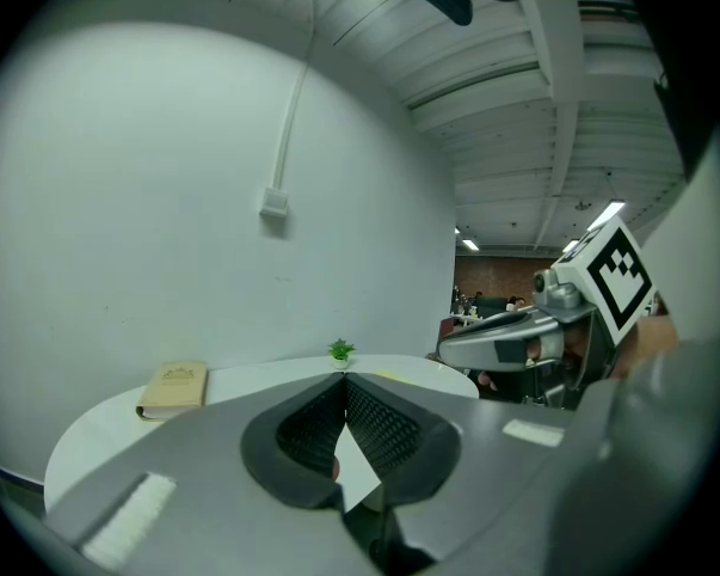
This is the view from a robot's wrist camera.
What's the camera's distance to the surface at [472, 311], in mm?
Around 3789 millimeters.
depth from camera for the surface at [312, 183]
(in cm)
Around 65.9 centimeters.
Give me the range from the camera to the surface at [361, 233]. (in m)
Around 0.887 meters.
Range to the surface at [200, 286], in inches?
Around 16.9 inches.
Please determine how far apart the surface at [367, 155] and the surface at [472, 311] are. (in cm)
Around 407.1 centimeters.
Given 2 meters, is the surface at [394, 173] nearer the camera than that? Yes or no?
Yes.
